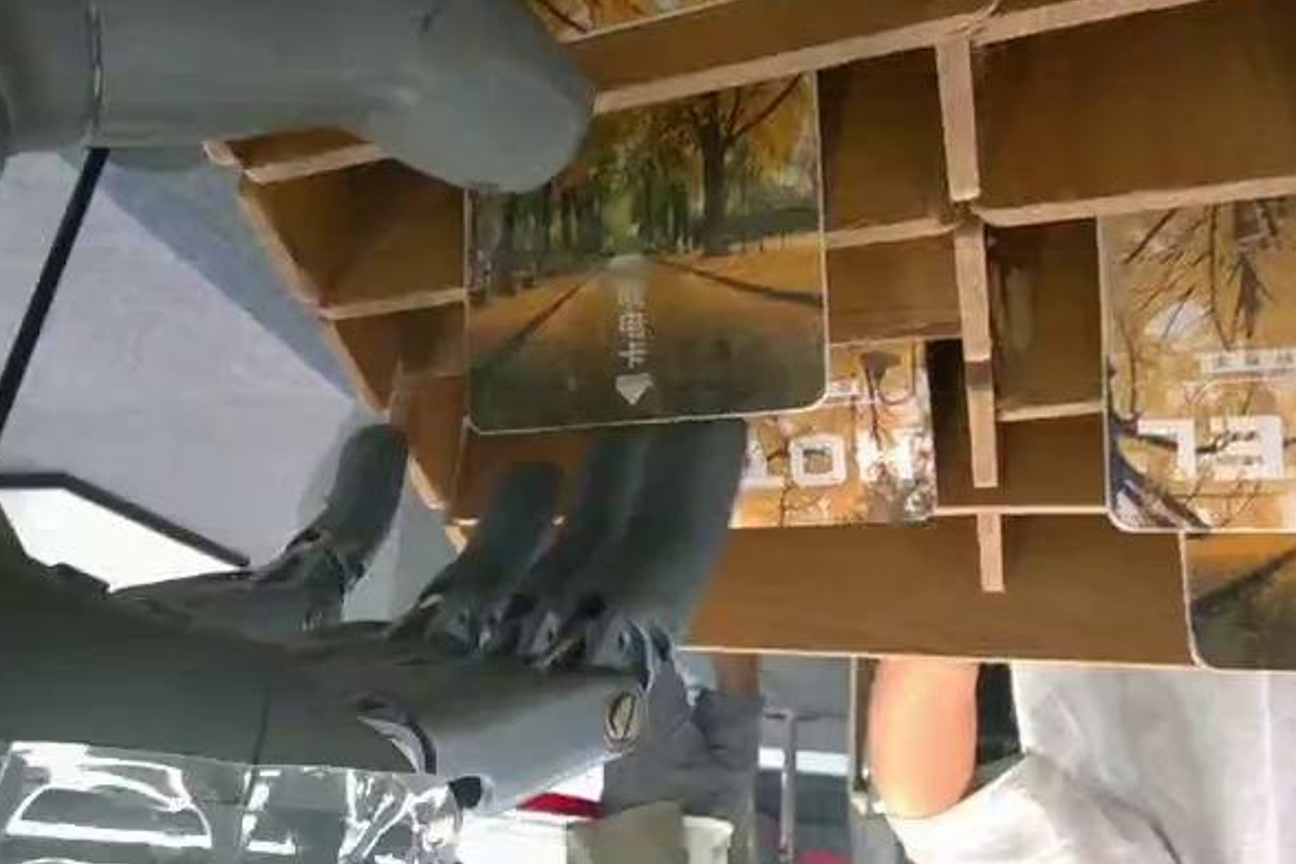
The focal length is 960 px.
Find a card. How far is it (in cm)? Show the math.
Position in the image: (642, 270)
Opposite edges: (468, 267), (822, 243)
Apparent span = √((822 - 468)² + (267 - 243)²) = 355 px
Actual span ≈ 5.1 cm
Depth = focal length · actual span / apparent span = 960 · 5.1 / 355 = 13.8 cm
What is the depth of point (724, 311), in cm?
12.7
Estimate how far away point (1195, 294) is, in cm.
12.4
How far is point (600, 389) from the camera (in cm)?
13.3
